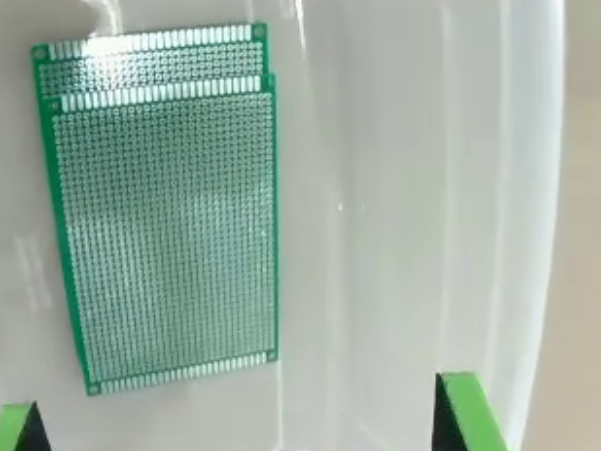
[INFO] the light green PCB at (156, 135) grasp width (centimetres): 8.2
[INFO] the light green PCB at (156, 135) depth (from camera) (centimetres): 24.6
